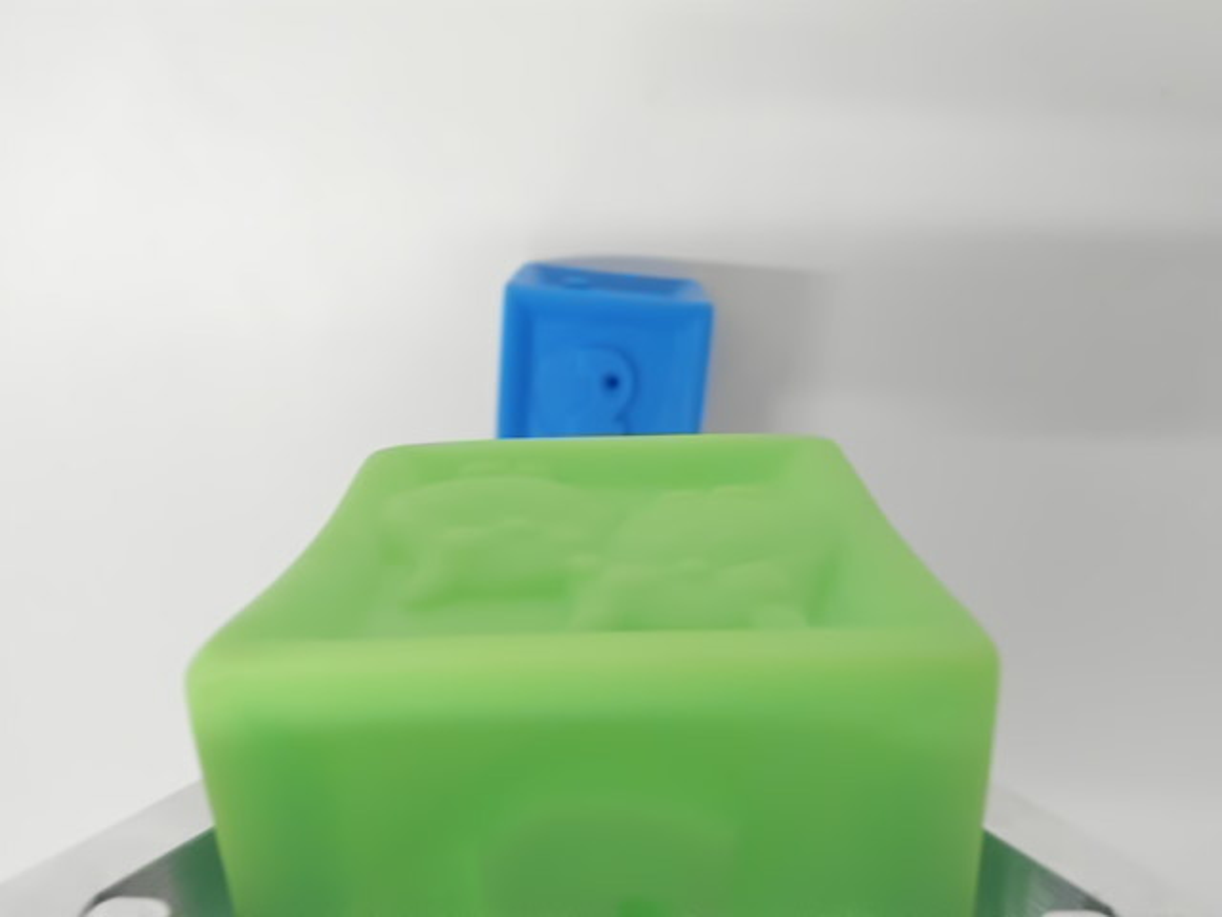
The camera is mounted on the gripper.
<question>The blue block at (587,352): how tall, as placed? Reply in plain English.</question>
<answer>As it sits, the blue block at (587,352) is 52 millimetres tall.</answer>
